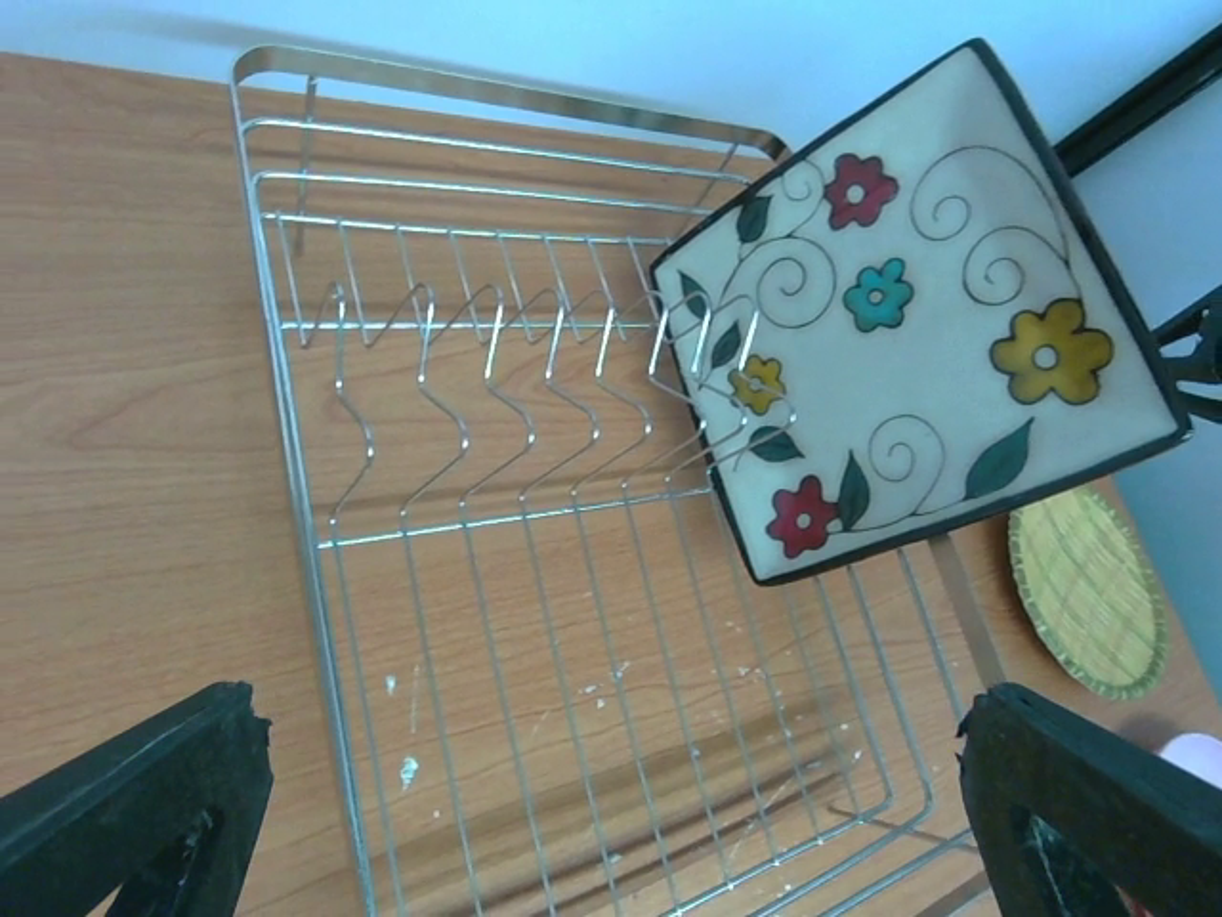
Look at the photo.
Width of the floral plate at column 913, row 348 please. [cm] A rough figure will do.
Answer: 21 cm
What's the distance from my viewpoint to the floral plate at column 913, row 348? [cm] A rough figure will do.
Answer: 37 cm
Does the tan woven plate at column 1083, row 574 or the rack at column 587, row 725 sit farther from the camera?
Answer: The tan woven plate
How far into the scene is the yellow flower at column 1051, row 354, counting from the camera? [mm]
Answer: 330 mm
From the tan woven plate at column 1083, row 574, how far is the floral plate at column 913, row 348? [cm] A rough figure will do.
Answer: 36 cm
